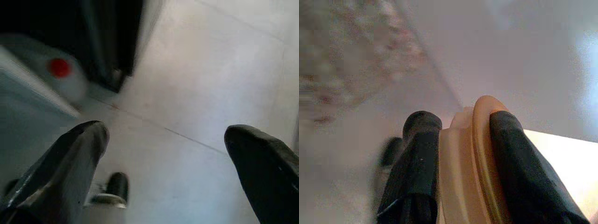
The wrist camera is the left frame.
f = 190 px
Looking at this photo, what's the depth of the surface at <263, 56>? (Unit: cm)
approximately 83.8 centimeters
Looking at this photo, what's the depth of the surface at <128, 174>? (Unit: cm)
approximately 63.0 centimeters
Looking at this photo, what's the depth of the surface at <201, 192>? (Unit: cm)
approximately 64.2 centimeters
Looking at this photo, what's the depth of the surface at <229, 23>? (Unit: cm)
approximately 84.4 centimeters
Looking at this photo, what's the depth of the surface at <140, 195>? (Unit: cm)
approximately 61.6 centimeters
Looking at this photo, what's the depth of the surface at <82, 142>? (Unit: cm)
approximately 7.3 centimeters
